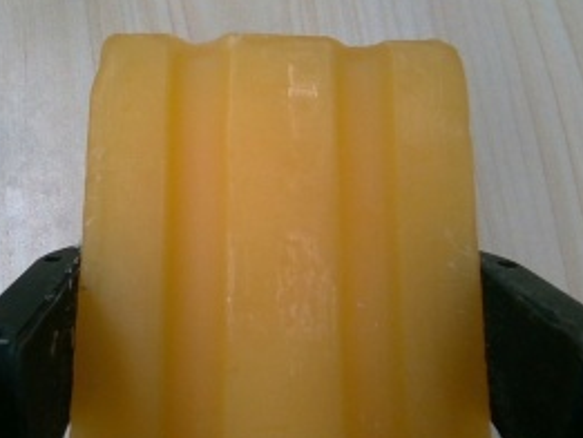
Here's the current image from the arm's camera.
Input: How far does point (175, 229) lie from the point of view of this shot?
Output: 81 mm
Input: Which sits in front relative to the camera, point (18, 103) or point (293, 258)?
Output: point (293, 258)
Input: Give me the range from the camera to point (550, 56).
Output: 202 mm
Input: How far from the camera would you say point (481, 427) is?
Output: 81 mm
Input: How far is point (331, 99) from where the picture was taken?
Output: 87 mm
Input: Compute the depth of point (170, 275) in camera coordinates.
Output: 79 mm
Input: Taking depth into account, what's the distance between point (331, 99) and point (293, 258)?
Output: 29 mm
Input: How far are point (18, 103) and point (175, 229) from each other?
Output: 128 mm
